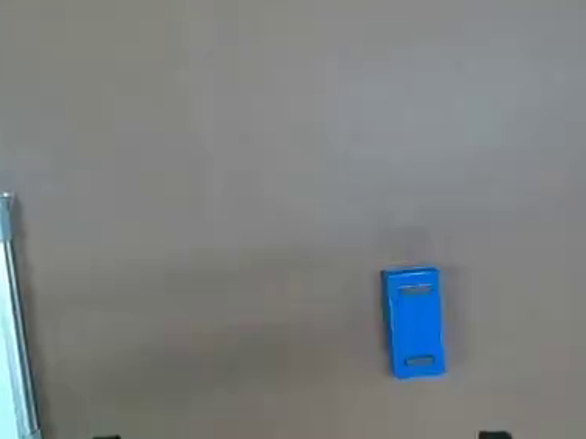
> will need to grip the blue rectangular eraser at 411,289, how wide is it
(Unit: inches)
About 2.1 inches.
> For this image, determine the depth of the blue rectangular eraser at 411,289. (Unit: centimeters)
It's about 59.5 centimeters away.
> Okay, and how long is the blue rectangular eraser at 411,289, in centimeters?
11.0 centimeters end to end.
